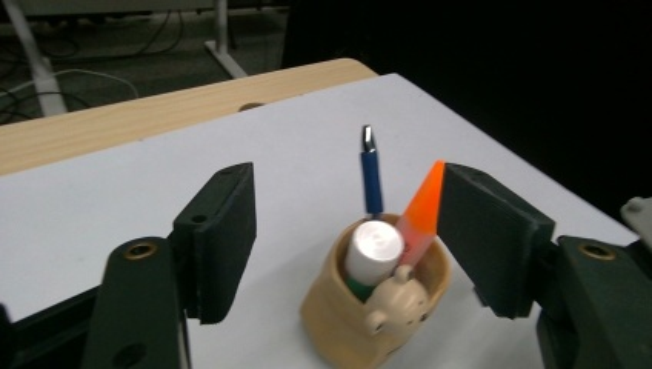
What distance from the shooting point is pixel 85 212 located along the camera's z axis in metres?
0.26

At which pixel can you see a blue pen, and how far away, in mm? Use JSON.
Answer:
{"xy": [371, 180], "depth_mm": 201}

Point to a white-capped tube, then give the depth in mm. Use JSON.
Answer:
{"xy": [374, 245], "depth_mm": 168}

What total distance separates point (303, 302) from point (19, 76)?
1624 mm

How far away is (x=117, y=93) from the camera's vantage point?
4.336 feet

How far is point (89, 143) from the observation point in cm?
33.7

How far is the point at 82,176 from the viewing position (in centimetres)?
28.5

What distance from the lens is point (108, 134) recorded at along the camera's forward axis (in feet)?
1.15

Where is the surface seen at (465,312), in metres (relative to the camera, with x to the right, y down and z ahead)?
(0.114, 0.105, 0.269)

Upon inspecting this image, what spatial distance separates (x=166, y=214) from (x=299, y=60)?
121.1cm

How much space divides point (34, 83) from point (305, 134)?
4.560 feet

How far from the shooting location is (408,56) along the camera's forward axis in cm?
101.4

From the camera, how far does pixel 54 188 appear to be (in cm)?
27.2

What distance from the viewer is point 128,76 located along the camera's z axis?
4.629ft

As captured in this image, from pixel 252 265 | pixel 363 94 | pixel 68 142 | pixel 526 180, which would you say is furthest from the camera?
pixel 363 94

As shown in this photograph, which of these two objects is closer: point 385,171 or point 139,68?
point 385,171

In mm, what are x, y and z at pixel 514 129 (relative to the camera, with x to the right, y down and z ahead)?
(435, -123, 757)

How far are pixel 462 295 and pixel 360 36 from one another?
3.697 ft

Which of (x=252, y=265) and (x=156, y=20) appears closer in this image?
(x=252, y=265)

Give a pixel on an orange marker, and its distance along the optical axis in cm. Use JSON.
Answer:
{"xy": [420, 214], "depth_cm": 19.5}
